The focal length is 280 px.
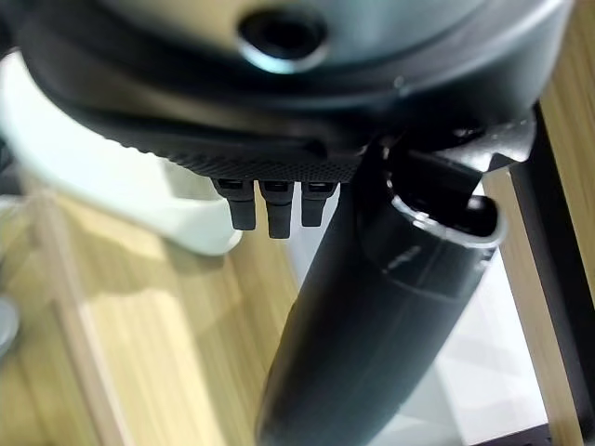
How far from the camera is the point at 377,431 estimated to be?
0.087m

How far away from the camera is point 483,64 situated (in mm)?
46

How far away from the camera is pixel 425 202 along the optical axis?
60 millimetres

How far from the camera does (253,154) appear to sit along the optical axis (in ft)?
0.208

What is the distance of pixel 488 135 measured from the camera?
0.197 feet

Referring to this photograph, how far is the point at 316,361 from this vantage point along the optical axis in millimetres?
78

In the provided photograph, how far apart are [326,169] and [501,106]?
39 mm

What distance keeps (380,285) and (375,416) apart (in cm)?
4.7

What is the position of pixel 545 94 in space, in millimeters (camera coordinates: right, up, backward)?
(172, 103, -207)

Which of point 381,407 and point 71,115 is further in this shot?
point 381,407

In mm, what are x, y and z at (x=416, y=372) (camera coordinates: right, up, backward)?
(28, -36, -75)

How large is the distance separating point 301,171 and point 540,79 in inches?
3.38

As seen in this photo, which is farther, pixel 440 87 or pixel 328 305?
pixel 328 305

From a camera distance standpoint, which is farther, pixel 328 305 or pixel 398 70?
pixel 328 305

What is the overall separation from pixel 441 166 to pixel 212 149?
0.047 meters

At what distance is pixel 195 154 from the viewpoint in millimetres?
62

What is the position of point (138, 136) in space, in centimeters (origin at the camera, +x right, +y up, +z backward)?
(-3.3, 1.9, -5.5)

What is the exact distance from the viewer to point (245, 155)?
64 millimetres

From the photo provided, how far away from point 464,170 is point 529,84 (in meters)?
0.033

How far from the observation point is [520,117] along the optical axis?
0.201 ft
